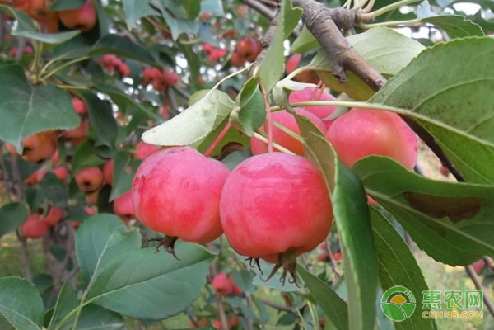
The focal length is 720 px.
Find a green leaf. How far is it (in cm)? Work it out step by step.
Pixel: (151, 282)
Endpoints: (89, 297), (207, 267)
Apparent size = √((207 − 89)² + (297 − 267)²) = 122 px
Physical size ≈ 5.7 cm
Distance = focal length × physical size ÷ apparent size = 720 × 5.7 ÷ 122 = 33.6 cm
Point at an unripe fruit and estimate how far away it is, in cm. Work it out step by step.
Pixel: (275, 207)
Endpoints: (221, 216), (329, 198)
Apparent size = √((329 − 221)² + (216 − 198)²) = 109 px
Physical size ≈ 3.6 cm
Distance = focal length × physical size ÷ apparent size = 720 × 3.6 ÷ 109 = 23.8 cm
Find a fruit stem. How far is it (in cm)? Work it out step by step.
Pixel: (267, 117)
Endpoints: (260, 81), (272, 152)
Apparent size = √((272 − 260)² + (152 − 81)²) = 72 px
Physical size ≈ 2.6 cm
Distance = focal length × physical size ÷ apparent size = 720 × 2.6 ÷ 72 = 26.0 cm
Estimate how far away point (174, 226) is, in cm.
25.5
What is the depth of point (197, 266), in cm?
34.6
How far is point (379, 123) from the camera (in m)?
0.262
